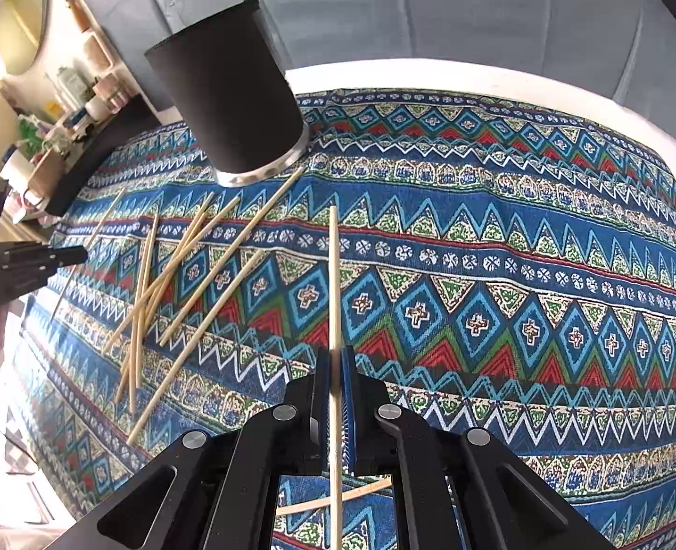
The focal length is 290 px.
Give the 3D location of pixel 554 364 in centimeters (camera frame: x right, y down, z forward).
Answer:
(13.2, 5.3, 13.3)

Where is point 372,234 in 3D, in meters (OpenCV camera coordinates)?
(0.024, -0.029, 0.202)

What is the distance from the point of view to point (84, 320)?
23.1cm

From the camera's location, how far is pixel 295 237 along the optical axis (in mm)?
213

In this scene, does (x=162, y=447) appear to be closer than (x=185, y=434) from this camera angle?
No

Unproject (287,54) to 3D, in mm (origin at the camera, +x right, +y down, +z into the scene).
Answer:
(-79, -366, 371)

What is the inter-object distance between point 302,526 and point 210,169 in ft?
1.13

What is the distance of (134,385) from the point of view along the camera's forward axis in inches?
6.80

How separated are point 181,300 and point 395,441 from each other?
205 millimetres

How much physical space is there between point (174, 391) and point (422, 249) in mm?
204

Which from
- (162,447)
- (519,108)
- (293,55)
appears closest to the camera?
(162,447)

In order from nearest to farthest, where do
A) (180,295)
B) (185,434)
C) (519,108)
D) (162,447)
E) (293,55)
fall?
(185,434), (162,447), (180,295), (519,108), (293,55)

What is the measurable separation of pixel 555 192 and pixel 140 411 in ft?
1.26

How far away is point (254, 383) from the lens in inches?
6.57

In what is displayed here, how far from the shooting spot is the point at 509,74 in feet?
0.95

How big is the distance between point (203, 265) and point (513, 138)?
316 millimetres

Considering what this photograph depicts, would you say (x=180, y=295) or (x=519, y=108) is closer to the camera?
(x=180, y=295)

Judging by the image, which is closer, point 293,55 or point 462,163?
point 462,163

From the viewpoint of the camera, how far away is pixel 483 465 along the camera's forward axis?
5.3 cm

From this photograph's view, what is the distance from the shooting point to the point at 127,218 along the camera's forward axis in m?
0.30

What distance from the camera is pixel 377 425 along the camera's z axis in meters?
0.07

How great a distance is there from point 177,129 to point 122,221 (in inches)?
7.51

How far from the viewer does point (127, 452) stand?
154 mm
